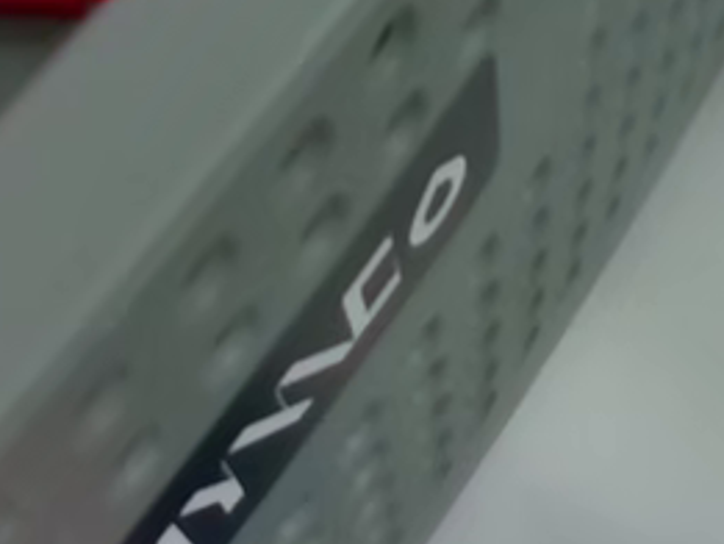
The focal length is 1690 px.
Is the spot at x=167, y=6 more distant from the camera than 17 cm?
No
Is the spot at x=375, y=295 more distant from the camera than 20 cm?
No
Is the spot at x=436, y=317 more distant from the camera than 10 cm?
Yes
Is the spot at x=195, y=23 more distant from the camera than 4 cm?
Yes
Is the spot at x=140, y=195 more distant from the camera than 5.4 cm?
Yes
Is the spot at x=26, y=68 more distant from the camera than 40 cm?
No
